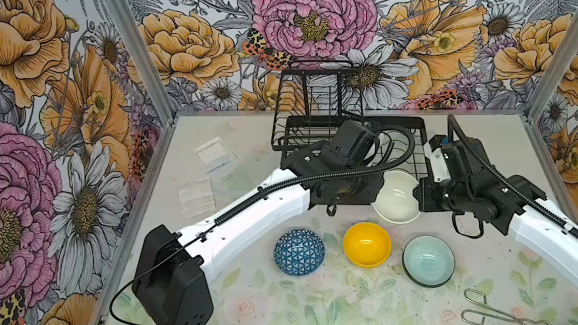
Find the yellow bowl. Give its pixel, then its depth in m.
(367, 245), 0.924 m
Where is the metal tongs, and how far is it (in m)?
(479, 318), 0.839 m
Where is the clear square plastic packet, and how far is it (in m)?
(216, 158), 1.122 m
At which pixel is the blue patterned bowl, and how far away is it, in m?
(299, 252), 0.922 m
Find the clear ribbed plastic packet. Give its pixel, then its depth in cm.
(199, 188), 105.9 cm
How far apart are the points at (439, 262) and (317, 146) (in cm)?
44.7
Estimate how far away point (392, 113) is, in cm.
129.3
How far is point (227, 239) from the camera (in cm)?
47.3
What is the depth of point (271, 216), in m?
0.521
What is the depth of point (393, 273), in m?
0.904
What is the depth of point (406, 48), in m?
1.095
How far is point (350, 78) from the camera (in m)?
1.178
